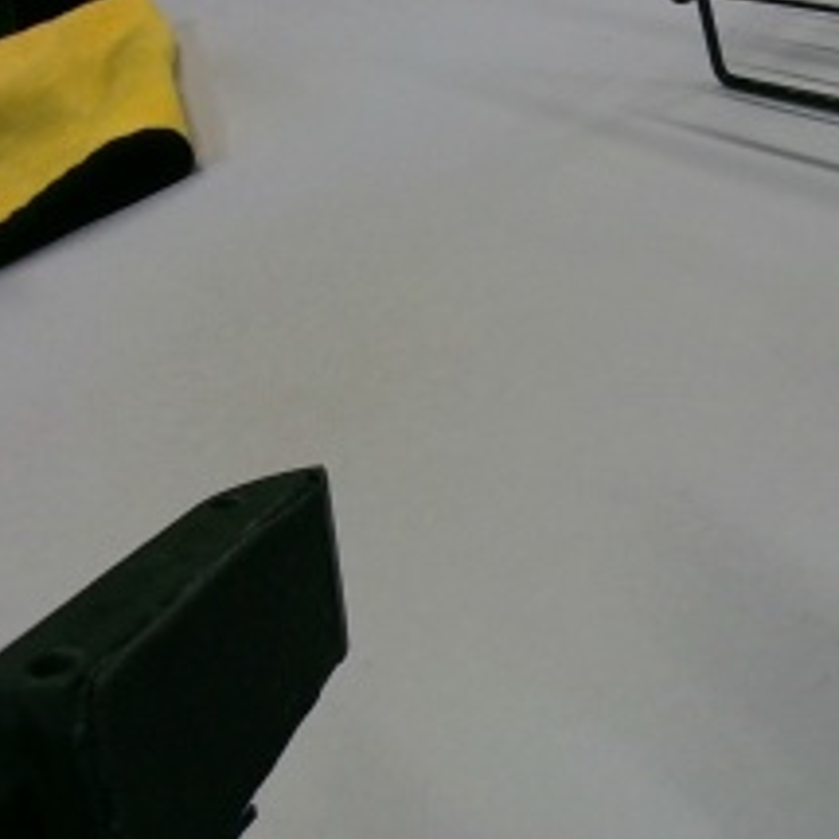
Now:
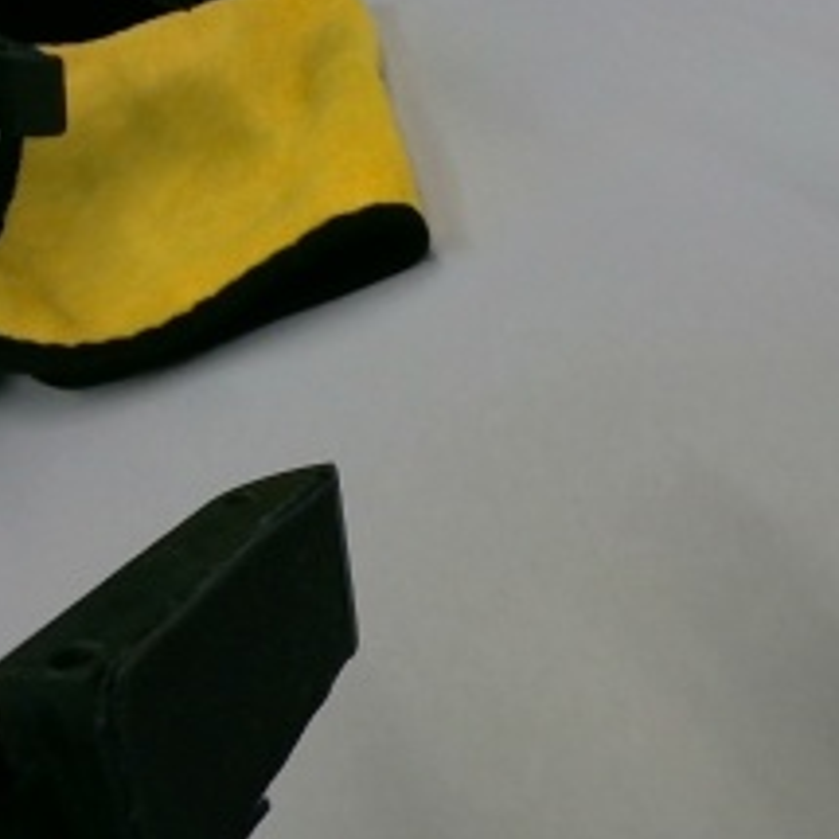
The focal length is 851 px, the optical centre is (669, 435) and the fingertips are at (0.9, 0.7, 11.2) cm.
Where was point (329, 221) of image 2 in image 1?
[110, 142]
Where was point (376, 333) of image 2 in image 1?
[152, 219]
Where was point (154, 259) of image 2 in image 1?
out of view
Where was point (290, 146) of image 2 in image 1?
[91, 111]
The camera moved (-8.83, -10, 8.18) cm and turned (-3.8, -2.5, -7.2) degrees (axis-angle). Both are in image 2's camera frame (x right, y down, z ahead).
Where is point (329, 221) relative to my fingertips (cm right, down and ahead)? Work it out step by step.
In image 1: (110, 142)
Lens distortion: small
Corrected for the turn = (110, 142) rotated by (3.8, 2.5, 7.2) degrees = (191, 20)
Disparity in y = 20 − 221 = -201 px
Pixels from centre = 20 − 435 = -415 px
Depth = (focal length × move down − pixels from centre × move ahead) / disparity = (851 × (-10) − (-415) × 8.18) / (-201) = (-8510 − (-3394.7)) / (-201) = -5115.3 / (-201) = 25.4 cm
Right of the camera = (x − centre x) × depth / focal length = (329 − 669) × 25.4 / 851 = -10.1 cm
Down from the camera = (y − centre y) × depth / focal length = (221 − 435) × 25.4 / 851 = -6.4 cm
Offset = (right, down, depth) − fingertips = (-10.1, -6.4, 25.4) − (0.9, 0.7, 11.2) = (-11.0, -7.1, 14.2) cm
Between the fingers? no
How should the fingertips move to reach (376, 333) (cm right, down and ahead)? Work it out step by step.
In image 1: (152, 219)
Lens distortion: small
Corrected for the turn = (152, 219) rotated by (3.8, 2.5, 7.2) degrees = (225, 103)
Disparity in y = 103 − 333 = -230 px
Pixels from centre = 103 − 435 = -332 px
Depth = (focal length × move down − pixels from centre × move ahead) / disparity = (851 × (-10) − (-332) × 8.18) / (-230) = (-8510 − (-2715.76)) / (-230) = -5794.24 / (-230) = 25.2 cm
Right of the camera = (x − centre x) × depth / focal length = (376 − 669) × 25.2 / 851 = -8.7 cm
Down from the camera = (y − centre y) × depth / focal length = (333 − 435) × 25.2 / 851 = -3.0 cm
Offset = (right, down, depth) − fingertips = (-8.7, -3.0, 25.2) − (0.9, 0.7, 11.2) = (-9.6, -3.7, 14.0) cm
Between the fingers? no
